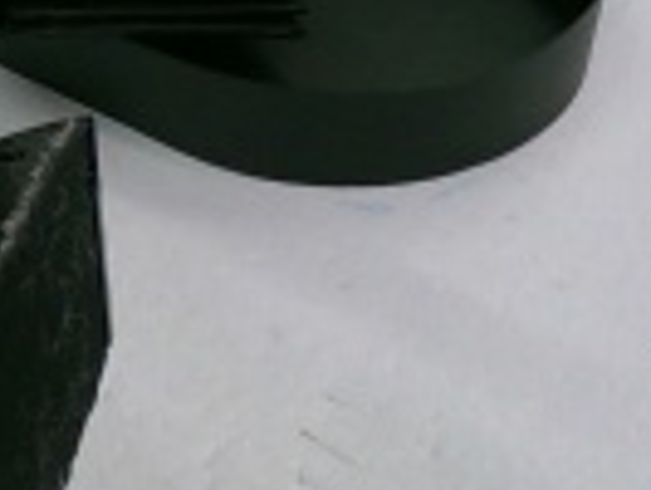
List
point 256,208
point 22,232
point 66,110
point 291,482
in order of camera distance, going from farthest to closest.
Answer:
point 66,110 > point 256,208 > point 291,482 > point 22,232

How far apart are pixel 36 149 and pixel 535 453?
5.77 inches

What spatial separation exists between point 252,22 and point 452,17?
7.9cm

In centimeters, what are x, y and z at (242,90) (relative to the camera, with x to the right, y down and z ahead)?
(-2.0, -3.7, 25.8)

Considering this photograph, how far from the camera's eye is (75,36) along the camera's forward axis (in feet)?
0.905

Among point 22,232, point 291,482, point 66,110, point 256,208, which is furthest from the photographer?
point 66,110

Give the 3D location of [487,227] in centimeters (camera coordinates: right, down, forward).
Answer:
(4.0, -0.4, 26.5)

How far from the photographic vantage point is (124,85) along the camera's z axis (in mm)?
279

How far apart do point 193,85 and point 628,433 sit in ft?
0.429

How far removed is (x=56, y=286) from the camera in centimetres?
9.4

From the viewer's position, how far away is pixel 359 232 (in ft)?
0.862

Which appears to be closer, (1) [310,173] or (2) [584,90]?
(1) [310,173]

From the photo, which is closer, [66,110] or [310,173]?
[310,173]

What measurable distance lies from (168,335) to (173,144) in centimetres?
6.5

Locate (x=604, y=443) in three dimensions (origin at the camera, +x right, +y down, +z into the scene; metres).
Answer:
(0.057, 0.041, 0.219)

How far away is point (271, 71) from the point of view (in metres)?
0.311

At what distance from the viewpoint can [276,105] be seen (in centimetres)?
25.8

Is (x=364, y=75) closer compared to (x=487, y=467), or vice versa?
(x=487, y=467)

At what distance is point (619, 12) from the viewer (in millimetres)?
340

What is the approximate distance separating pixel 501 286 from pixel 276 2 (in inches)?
3.89

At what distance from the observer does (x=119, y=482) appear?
209 millimetres

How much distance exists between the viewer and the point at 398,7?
33.8cm

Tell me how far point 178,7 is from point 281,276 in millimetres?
79
